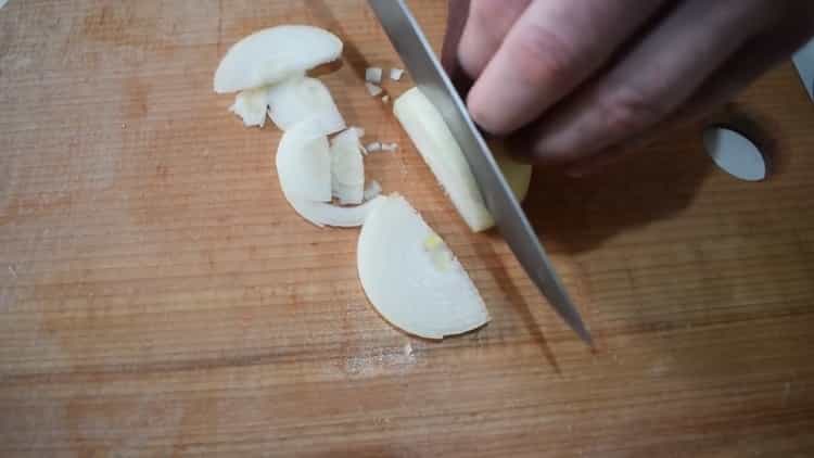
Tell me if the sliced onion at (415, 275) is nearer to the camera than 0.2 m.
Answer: no
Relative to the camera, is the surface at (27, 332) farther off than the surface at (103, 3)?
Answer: no
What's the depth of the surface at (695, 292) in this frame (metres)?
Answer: 0.404 m
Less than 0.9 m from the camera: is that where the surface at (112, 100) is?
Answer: yes
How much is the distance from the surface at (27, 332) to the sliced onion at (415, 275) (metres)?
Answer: 0.136 m
